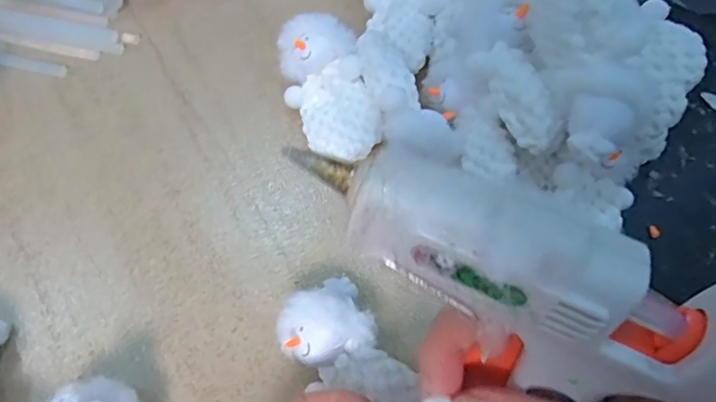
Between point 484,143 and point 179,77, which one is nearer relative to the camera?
point 484,143

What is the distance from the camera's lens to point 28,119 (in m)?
0.289

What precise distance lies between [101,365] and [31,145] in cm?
13.0

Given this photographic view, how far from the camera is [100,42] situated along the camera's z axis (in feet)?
1.012

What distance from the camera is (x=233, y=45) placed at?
32.3 cm

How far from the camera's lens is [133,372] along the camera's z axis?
244mm

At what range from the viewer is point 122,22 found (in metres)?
0.320

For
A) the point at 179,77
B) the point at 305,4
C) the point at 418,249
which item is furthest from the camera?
the point at 305,4

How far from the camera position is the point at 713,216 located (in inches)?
12.39

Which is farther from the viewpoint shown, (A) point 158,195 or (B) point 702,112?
(B) point 702,112

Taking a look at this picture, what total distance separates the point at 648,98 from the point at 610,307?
15.5 centimetres

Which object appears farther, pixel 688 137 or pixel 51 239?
pixel 688 137

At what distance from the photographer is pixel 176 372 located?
24.7 centimetres

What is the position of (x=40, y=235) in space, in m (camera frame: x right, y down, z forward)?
(-0.164, 0.018, 0.264)

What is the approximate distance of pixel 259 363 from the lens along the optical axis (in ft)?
0.833

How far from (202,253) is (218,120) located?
0.263ft

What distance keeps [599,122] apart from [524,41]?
5.7 centimetres

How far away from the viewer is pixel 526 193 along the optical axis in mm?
137

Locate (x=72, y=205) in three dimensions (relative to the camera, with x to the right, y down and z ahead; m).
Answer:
(-0.151, 0.002, 0.272)

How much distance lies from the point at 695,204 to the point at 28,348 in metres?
0.359

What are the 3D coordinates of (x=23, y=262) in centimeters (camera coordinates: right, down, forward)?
(-16.9, 3.1, 25.8)

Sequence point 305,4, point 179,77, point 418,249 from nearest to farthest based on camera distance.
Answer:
point 418,249 → point 179,77 → point 305,4

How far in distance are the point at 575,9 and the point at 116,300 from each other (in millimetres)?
254
